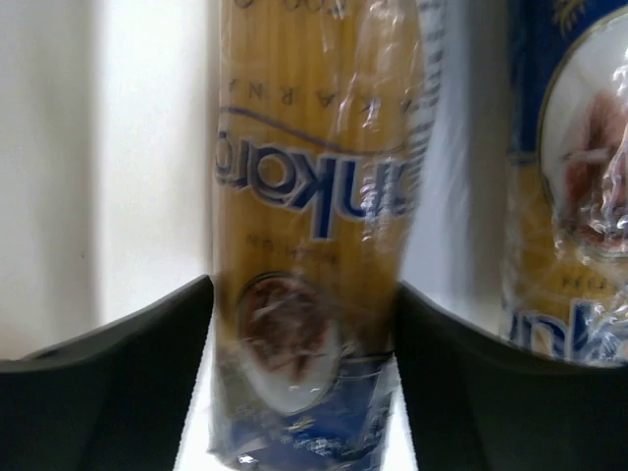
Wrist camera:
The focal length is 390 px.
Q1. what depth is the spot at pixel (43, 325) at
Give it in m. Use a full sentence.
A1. In this image, the depth of the spot at pixel (43, 325) is roughly 0.205 m.

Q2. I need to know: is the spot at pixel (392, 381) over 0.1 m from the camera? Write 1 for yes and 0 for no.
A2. 1

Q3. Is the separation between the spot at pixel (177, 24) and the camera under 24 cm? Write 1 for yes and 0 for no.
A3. 1

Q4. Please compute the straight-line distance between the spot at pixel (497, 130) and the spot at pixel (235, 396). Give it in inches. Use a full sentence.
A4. The 3D distance between the spot at pixel (497, 130) and the spot at pixel (235, 396) comes to 4.8 in.

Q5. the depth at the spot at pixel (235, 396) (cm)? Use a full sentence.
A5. Relative to the camera, the spot at pixel (235, 396) sits at a depth of 12.7 cm.

